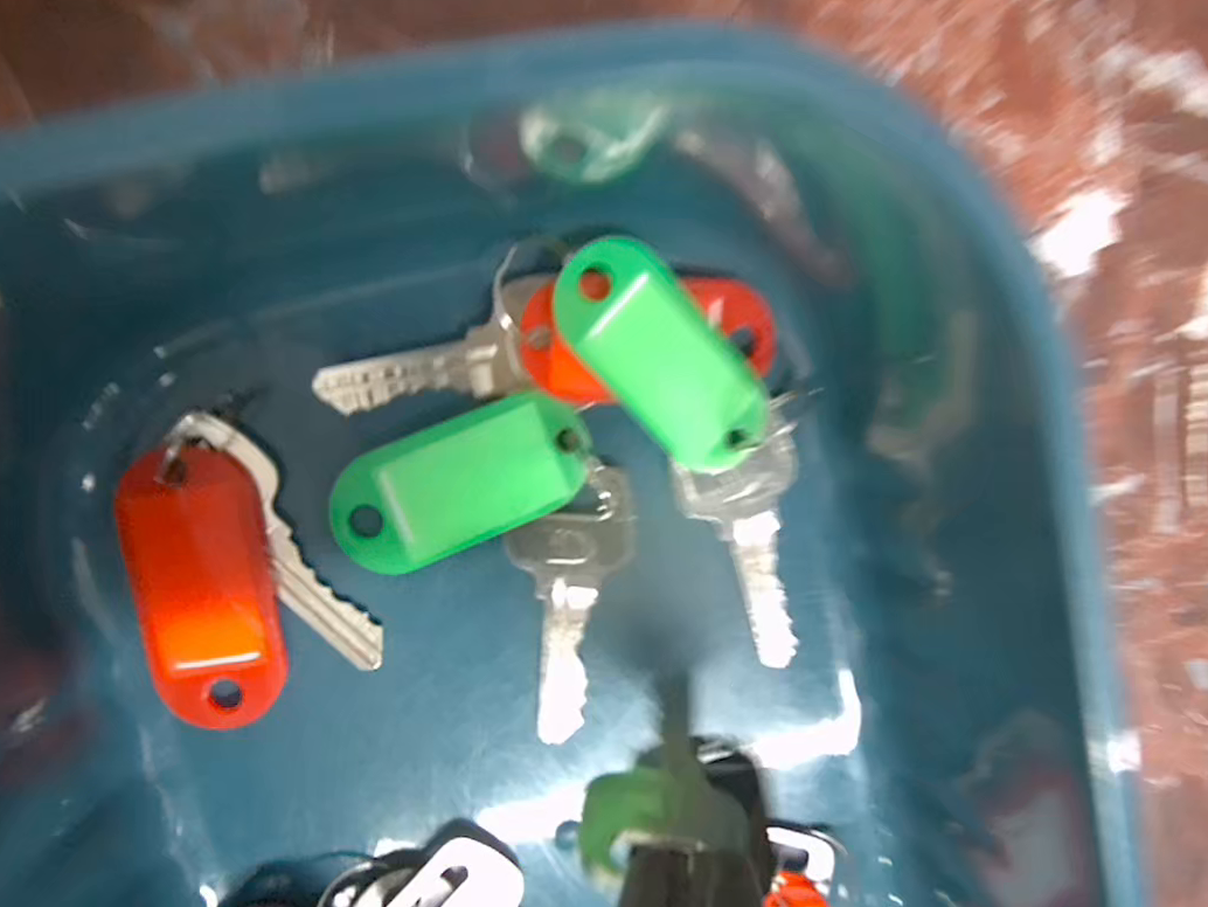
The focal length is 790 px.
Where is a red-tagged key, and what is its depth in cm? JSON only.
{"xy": [193, 518], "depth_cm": 13.5}
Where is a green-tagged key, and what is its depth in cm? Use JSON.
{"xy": [480, 473], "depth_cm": 14.5}
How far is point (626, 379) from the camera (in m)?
0.145
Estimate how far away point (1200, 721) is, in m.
0.196
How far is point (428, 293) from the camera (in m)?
0.141
